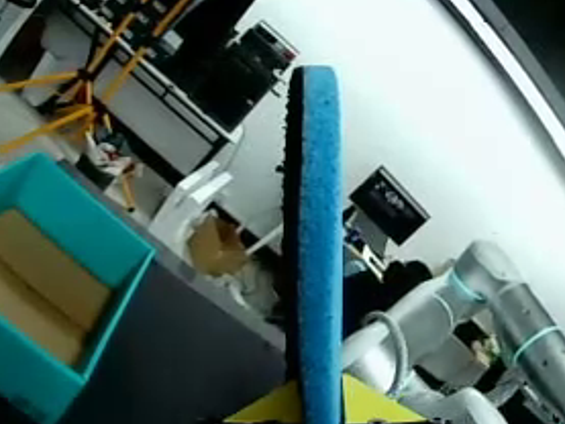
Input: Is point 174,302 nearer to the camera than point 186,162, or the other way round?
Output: The nearer one is point 174,302.
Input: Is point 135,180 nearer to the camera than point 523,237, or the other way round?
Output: The nearer one is point 135,180.
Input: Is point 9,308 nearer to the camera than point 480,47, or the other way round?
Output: The nearer one is point 9,308.
